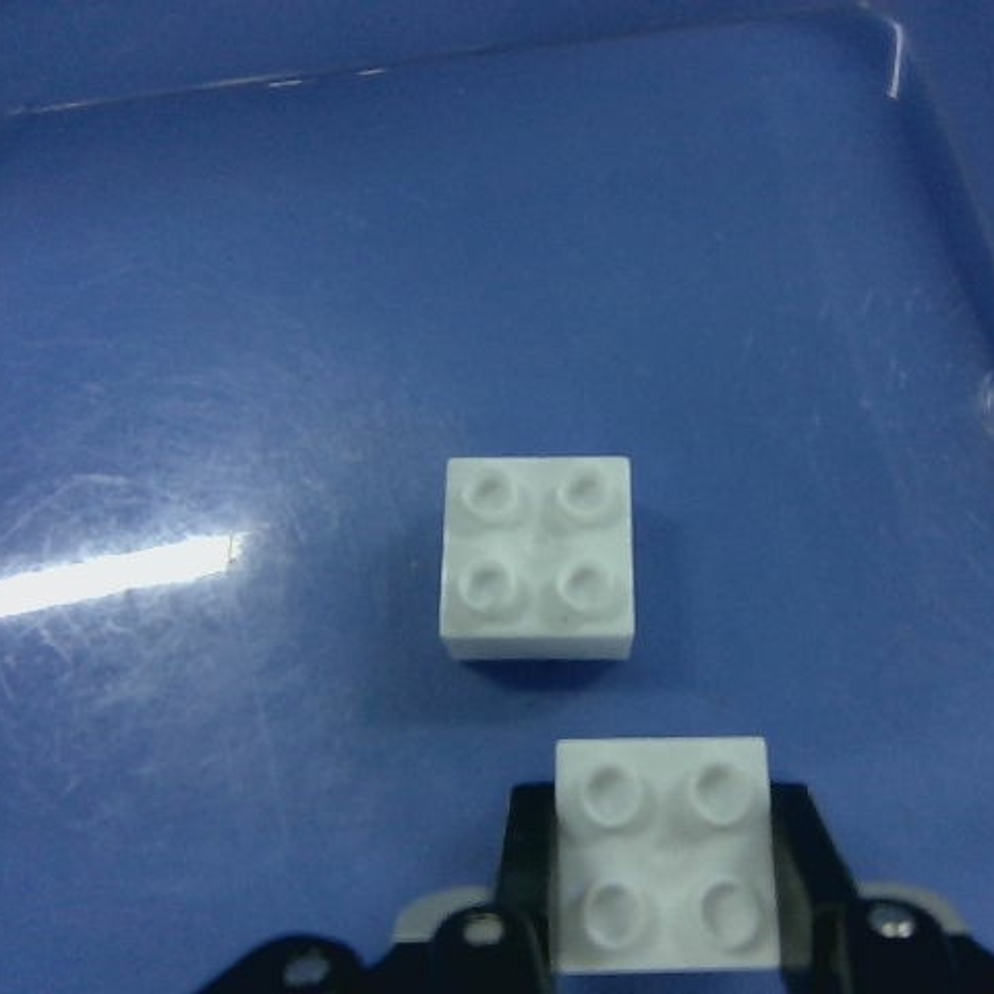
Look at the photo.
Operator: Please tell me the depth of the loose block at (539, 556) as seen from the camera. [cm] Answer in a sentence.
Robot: In camera coordinates, the loose block at (539, 556) has a depth of 16.2 cm.
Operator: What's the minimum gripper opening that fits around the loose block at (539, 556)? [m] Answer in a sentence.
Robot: The loose block at (539, 556) is approximately 0.032 m in width.
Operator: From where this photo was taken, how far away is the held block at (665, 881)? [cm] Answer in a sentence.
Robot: The distance between the lens and the held block at (665, 881) is 13.9 cm.
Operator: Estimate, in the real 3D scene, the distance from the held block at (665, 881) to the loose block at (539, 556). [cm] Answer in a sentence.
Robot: The distance from the held block at (665, 881) to the loose block at (539, 556) is 5.5 cm.
